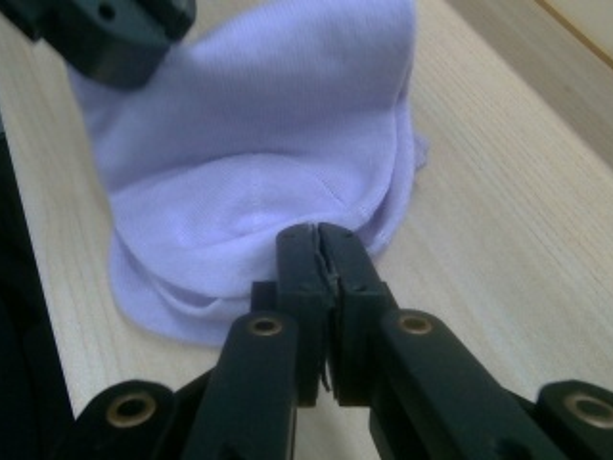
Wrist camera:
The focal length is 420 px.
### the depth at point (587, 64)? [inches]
around 6.3 in

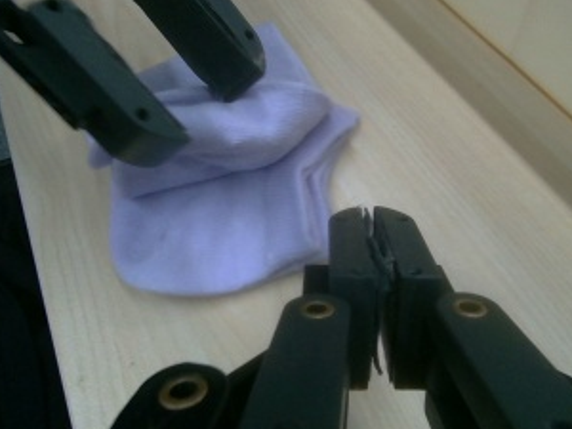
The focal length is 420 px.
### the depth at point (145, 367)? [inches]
around 5.3 in

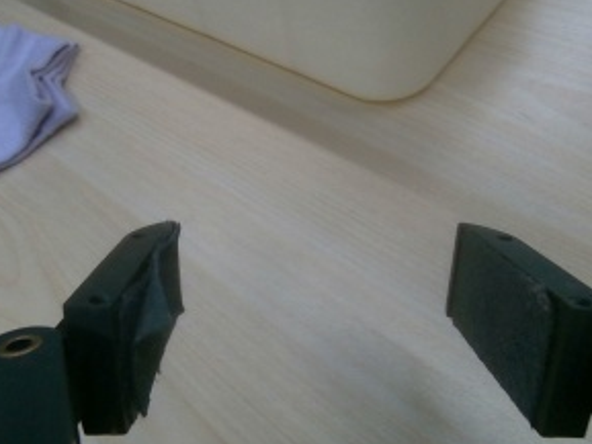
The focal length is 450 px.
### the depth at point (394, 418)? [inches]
around 4.9 in

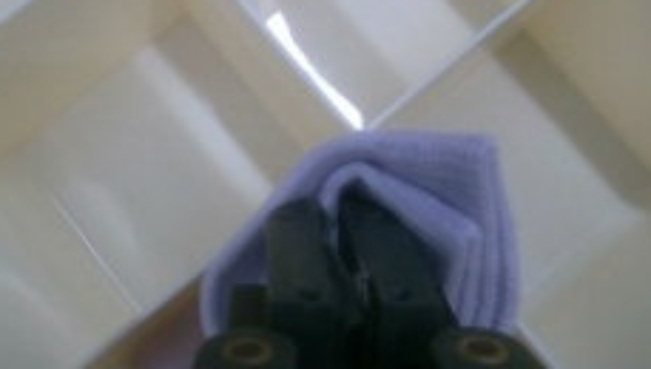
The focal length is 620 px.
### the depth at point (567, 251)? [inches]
around 6.1 in

